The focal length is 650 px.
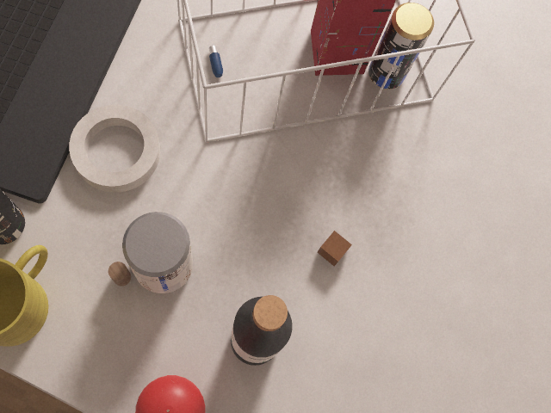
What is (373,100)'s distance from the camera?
905 mm

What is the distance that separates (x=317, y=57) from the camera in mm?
887

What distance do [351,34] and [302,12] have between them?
15.1 cm

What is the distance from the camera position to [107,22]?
2.926 ft

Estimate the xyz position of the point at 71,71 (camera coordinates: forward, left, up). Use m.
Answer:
(0.864, 0.275, 0.182)

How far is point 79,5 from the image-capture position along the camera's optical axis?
35.28 inches

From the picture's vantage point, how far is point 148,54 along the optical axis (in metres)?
0.90

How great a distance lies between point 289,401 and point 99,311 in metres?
0.25

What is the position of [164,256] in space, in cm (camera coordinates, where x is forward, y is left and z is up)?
(69.9, 12.0, -5.5)

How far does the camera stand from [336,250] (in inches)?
31.65

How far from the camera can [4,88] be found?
848mm

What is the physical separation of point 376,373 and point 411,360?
47 mm

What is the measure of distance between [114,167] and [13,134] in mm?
137

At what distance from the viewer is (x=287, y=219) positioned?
840mm

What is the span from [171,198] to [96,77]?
0.645ft

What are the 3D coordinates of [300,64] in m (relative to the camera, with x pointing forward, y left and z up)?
(0.912, -0.036, 0.200)

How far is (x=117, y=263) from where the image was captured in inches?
30.09
